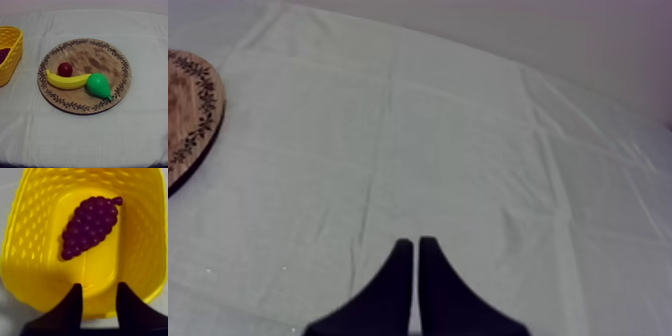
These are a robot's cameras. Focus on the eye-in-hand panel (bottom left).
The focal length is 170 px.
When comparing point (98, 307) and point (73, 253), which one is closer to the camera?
point (98, 307)

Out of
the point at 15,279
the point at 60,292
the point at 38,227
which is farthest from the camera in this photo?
the point at 38,227

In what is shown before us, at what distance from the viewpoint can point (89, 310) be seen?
0.589ft

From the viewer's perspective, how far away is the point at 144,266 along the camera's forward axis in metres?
0.224

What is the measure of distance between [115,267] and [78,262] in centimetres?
6.4

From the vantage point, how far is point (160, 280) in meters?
0.171

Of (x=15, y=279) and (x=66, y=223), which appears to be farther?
(x=66, y=223)

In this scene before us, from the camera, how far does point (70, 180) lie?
0.294m

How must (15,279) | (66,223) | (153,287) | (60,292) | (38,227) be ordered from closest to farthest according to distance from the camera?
(153,287), (15,279), (60,292), (38,227), (66,223)

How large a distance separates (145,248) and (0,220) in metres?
0.282

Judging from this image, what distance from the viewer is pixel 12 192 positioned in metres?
0.336

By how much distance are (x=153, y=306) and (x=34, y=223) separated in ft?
0.790

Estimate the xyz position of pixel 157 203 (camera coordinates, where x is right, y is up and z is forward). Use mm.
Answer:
(96, 64, 206)

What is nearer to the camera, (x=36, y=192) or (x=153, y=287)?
(x=153, y=287)

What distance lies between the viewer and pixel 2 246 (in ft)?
0.642

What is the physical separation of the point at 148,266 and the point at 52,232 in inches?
6.98

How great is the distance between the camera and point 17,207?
0.215m

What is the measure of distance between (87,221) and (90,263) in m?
0.073

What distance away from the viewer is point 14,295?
0.574ft

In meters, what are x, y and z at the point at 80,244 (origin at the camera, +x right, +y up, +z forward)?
(-0.005, 0.011, 0.261)

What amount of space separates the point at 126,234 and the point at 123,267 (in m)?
0.060

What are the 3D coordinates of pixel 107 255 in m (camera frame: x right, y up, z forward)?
(0.040, -0.006, 0.292)

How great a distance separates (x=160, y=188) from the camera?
19.9cm
